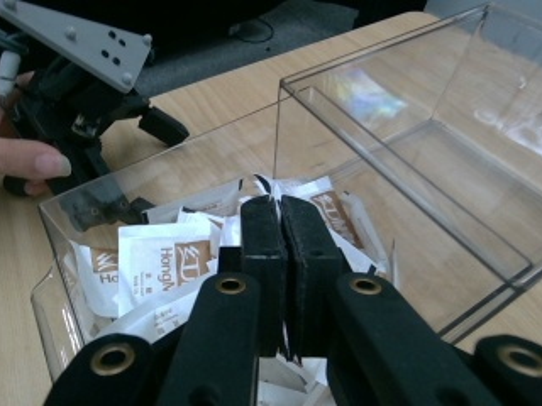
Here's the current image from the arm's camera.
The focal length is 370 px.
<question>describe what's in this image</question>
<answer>A gripper reaches into a clear container of white and brown printed packets on a table, with a hand and another black device at the left.</answer>
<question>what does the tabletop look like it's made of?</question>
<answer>It looks like light-coloured wood or a wood-effect laminate.</answer>
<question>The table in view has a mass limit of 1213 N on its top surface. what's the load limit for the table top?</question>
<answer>1213 N</answer>
<question>What's the camera's distance to pixel (358, 230)? Roughly is fine. Tell me briefly.</question>
<answer>215 mm or so.</answer>
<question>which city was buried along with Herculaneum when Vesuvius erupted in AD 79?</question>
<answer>Pompeii was buried in that eruption.</answer>
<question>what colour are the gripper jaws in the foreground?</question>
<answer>Black</answer>
<question>I'd like to know which is nearer the camera: pixel (309, 235) or the packets seen at (165, 257). Answer in a sentence.</question>
<answer>Pixel (309, 235) is nearer.</answer>
